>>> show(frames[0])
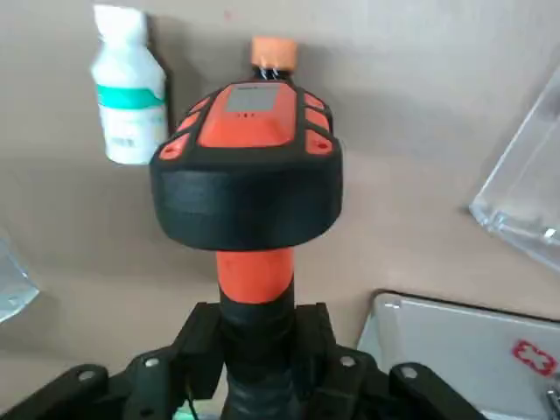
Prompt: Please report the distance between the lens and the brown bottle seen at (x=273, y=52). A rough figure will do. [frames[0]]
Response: 21 cm

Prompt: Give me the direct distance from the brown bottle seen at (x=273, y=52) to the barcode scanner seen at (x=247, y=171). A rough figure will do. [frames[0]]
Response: 15 cm

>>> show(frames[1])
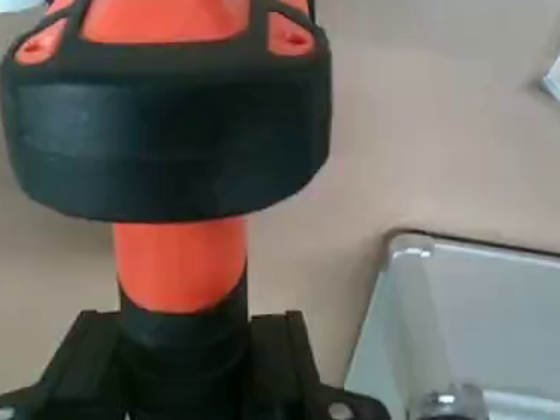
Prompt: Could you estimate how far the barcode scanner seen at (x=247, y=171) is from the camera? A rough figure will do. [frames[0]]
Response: 8 cm

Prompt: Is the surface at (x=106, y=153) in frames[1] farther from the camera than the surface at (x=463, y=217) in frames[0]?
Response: no

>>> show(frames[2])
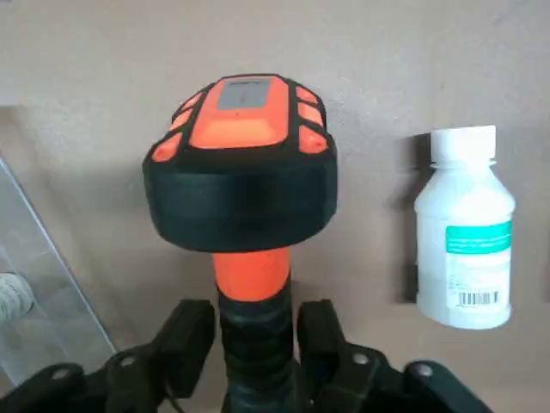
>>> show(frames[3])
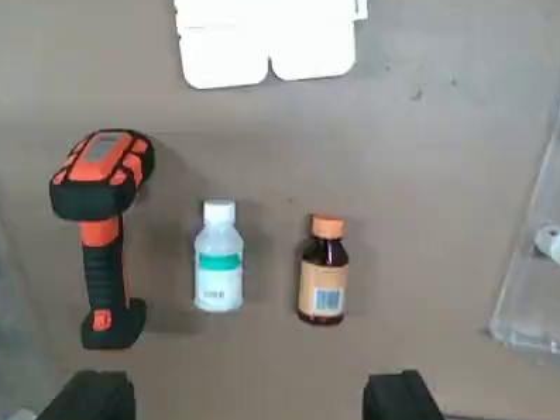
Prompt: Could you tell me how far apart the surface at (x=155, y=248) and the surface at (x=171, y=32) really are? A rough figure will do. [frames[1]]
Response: 4 cm

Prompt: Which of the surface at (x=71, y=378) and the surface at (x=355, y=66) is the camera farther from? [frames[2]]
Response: the surface at (x=355, y=66)

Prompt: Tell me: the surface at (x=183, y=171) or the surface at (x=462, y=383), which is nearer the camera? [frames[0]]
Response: the surface at (x=183, y=171)

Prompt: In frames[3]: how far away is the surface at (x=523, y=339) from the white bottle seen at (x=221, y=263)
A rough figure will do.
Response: 31 cm

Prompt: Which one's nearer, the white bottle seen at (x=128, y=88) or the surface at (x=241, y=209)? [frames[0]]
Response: the surface at (x=241, y=209)

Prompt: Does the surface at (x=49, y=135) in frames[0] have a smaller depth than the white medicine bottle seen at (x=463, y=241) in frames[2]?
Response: no

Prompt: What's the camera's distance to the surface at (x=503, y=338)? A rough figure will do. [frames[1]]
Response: 28 cm

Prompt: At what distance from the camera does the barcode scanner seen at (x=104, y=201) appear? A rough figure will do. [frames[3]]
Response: 43 cm

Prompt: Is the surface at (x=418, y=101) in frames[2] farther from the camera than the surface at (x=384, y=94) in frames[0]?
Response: no

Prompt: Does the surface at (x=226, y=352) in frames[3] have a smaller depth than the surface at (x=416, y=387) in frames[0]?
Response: no

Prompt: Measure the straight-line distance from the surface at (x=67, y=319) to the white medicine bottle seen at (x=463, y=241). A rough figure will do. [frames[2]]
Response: 24 cm

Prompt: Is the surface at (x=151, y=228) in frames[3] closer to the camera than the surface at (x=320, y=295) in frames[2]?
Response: no

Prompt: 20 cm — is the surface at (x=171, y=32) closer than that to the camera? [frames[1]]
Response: yes

